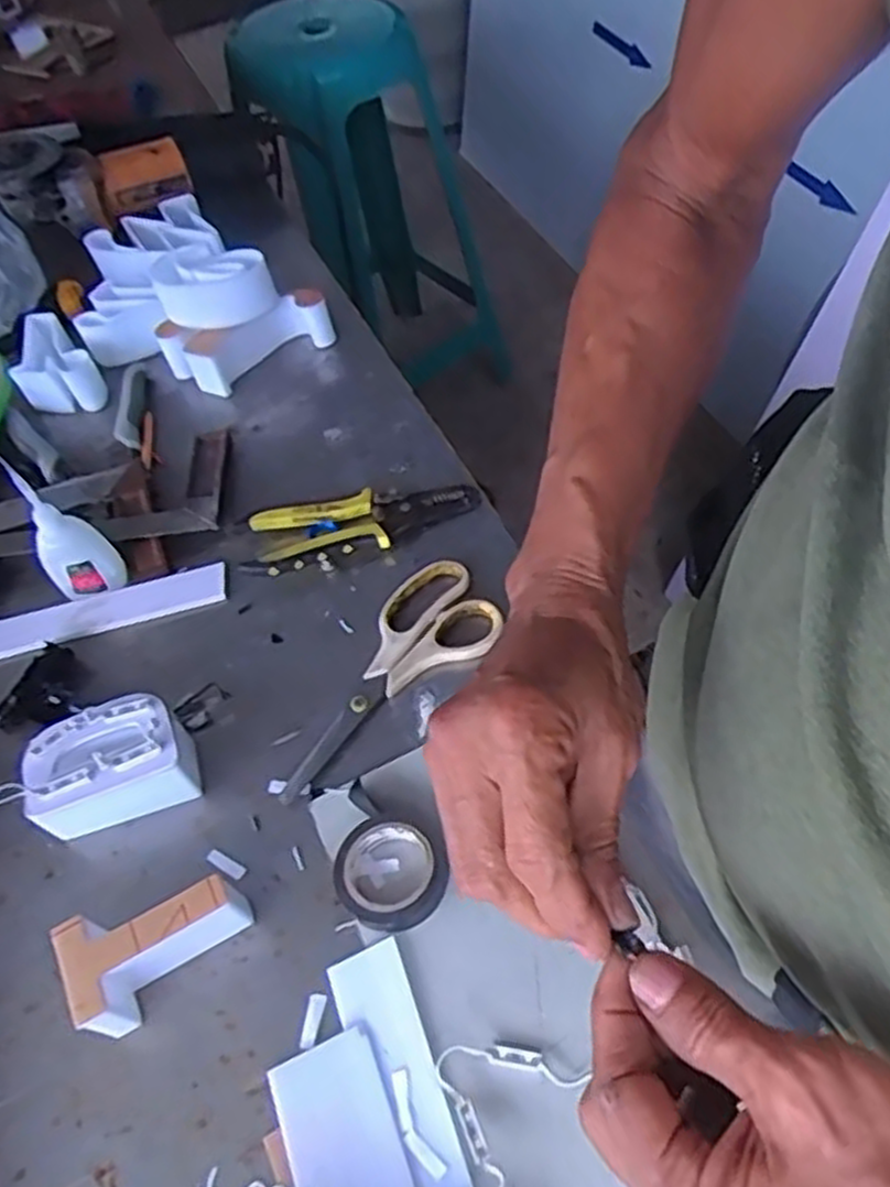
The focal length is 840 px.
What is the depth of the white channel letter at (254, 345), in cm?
72.3
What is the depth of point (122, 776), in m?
0.47
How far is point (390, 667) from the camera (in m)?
0.54
